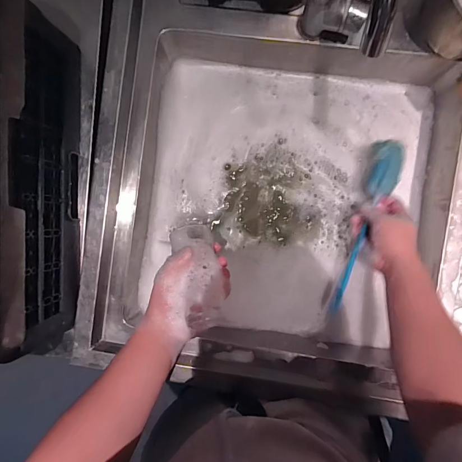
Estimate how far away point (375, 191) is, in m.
0.585
